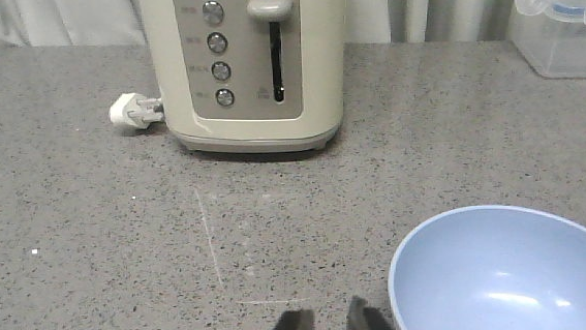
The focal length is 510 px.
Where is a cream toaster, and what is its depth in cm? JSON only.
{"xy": [249, 68], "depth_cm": 36.3}
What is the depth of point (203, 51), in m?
0.356
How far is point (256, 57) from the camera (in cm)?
35.8
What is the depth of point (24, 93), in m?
0.514
